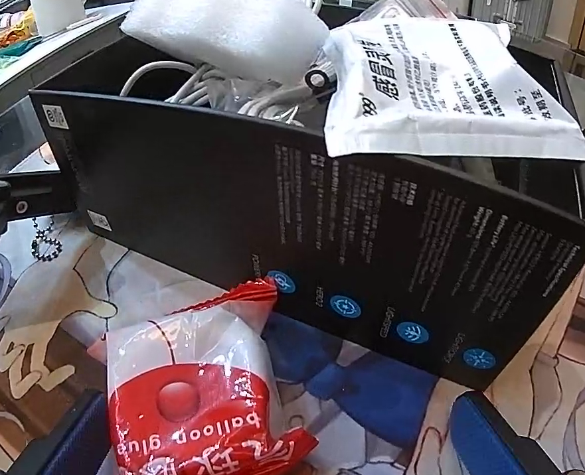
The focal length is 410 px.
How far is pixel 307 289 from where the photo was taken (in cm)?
12.2

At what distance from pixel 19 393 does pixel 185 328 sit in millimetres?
75

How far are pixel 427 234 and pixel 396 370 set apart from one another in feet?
0.185

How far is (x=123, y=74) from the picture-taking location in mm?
155

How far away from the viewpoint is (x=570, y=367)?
118mm

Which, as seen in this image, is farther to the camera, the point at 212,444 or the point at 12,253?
the point at 12,253

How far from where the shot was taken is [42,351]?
12.8 cm

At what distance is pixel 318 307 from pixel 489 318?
0.173 feet

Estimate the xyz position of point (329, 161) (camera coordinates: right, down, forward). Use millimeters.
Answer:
(8, -16, 86)

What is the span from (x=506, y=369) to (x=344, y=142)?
99mm

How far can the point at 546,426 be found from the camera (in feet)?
0.342

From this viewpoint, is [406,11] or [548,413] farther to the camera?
[406,11]

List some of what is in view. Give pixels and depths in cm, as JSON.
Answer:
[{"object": "white pouch", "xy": [451, 95], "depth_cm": 9.3}]

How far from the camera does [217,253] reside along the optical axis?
13.1 cm

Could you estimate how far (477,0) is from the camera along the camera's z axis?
1411 mm

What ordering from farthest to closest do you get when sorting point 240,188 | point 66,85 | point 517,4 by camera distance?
point 517,4 → point 66,85 → point 240,188

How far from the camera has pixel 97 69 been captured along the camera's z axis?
14.2 centimetres

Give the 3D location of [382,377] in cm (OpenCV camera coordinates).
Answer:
(2.9, 4.4, 12.1)
